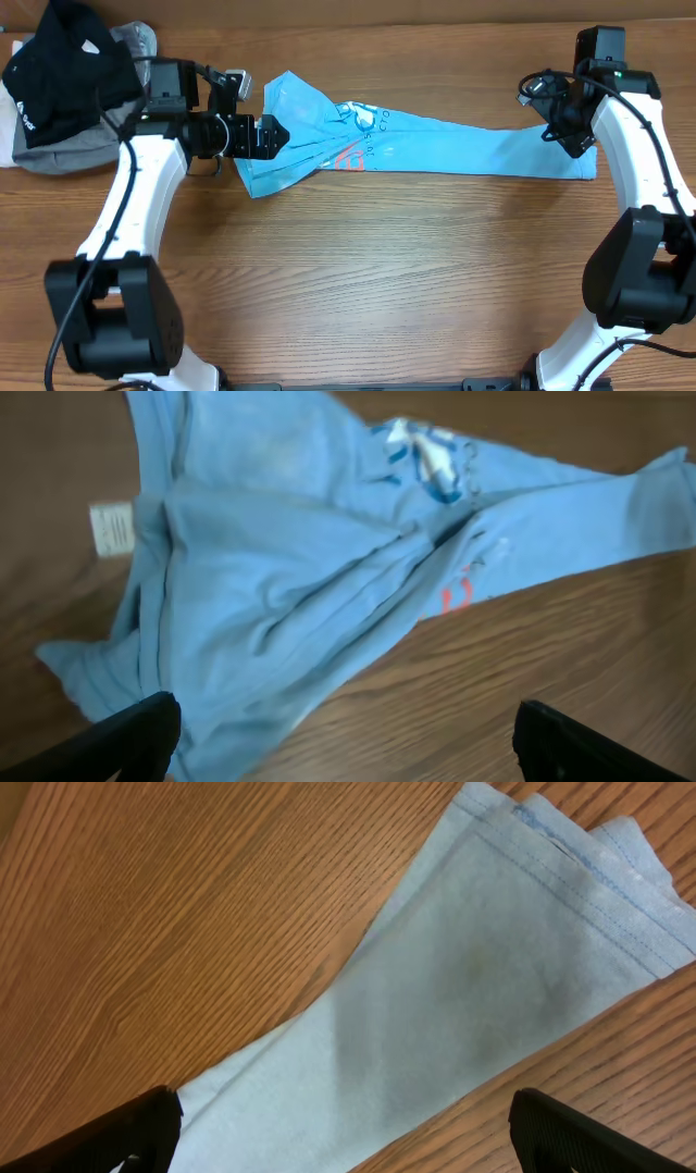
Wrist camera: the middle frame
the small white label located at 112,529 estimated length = 0.03 m.
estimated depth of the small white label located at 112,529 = 0.19 m.
